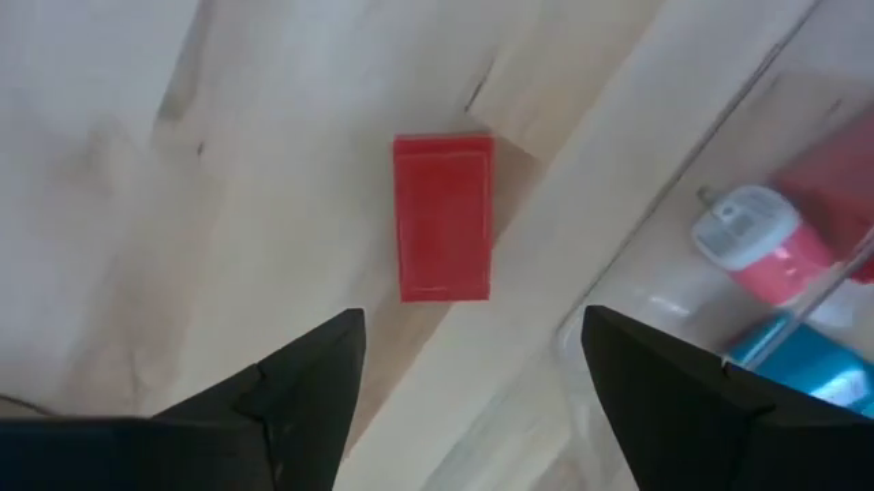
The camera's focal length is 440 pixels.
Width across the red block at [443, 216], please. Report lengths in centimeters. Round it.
4 cm
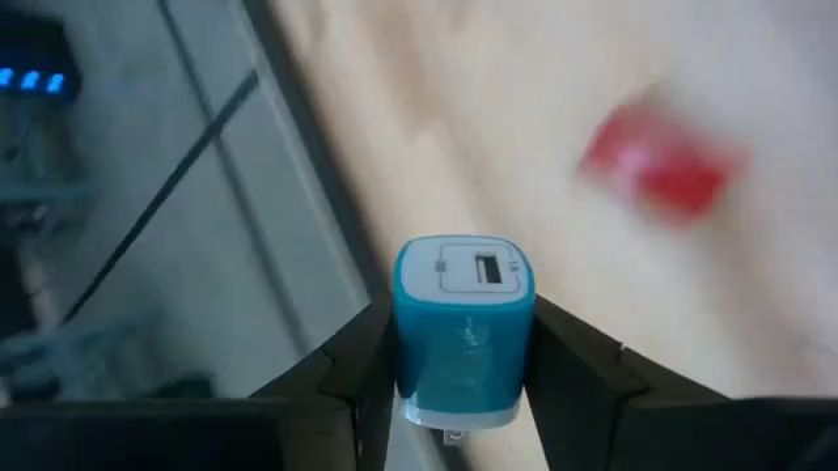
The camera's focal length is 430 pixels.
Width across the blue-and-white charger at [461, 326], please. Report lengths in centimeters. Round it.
3 cm
